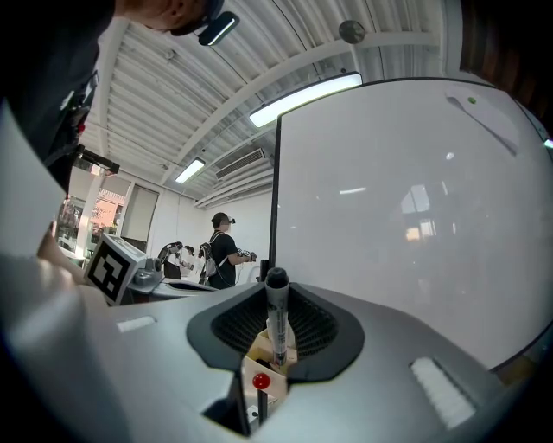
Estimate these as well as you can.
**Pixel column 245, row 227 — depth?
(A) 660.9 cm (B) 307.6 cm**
B

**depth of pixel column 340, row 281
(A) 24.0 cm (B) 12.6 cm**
A

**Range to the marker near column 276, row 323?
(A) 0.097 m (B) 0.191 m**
A

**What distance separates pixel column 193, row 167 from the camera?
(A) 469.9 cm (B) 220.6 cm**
B

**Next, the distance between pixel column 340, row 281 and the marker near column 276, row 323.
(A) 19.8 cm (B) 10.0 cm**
A

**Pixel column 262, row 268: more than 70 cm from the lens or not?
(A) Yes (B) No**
B

